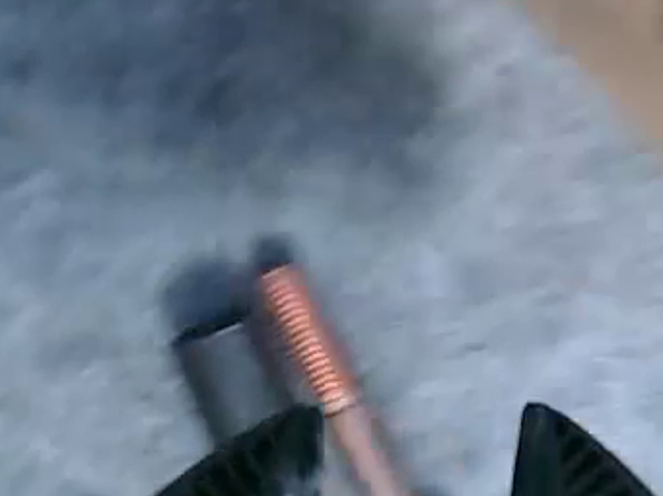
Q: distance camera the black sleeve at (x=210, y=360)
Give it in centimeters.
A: 15.7 cm
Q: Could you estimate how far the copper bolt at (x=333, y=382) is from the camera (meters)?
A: 0.165 m
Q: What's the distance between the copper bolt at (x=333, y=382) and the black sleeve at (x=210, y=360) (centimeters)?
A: 2.4 cm
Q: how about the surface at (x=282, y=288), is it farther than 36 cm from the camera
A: No
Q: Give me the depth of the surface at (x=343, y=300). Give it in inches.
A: 6.6 in
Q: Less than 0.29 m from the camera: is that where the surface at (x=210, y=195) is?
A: Yes
